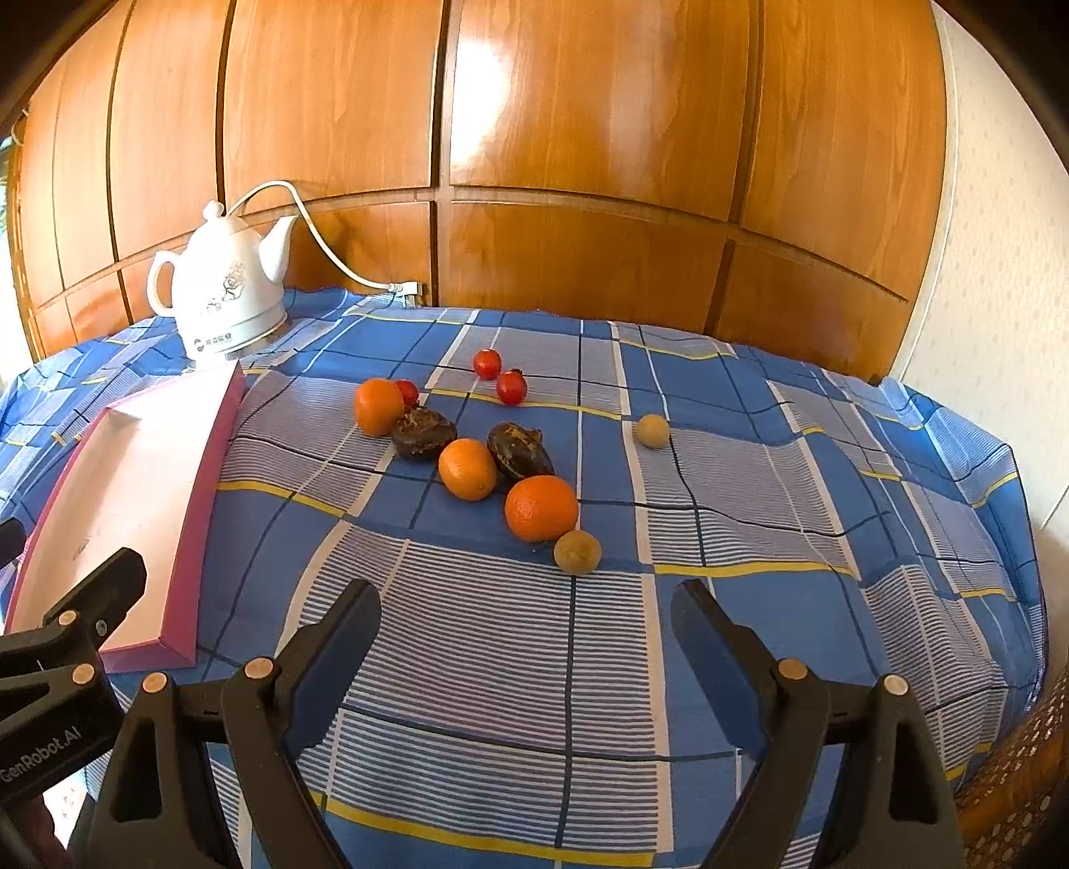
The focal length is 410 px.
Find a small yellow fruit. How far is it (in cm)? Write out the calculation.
Pixel: (576, 553)
Edges: (554, 552), (601, 552)
Size in pixels = 601 - 554 = 47 px
Actual size: about 2.5 cm
Depth = focal length * actual size / size in pixels = 410 * 2.5 / 47 = 21.8 cm
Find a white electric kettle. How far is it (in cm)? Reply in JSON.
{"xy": [228, 273], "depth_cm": 33.0}
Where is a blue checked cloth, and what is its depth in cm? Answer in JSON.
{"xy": [525, 716], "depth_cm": 15.2}
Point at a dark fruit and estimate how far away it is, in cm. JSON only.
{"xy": [421, 432], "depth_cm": 26.8}
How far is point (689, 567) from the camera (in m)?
0.22
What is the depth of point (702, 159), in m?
0.37
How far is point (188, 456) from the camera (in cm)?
21.1
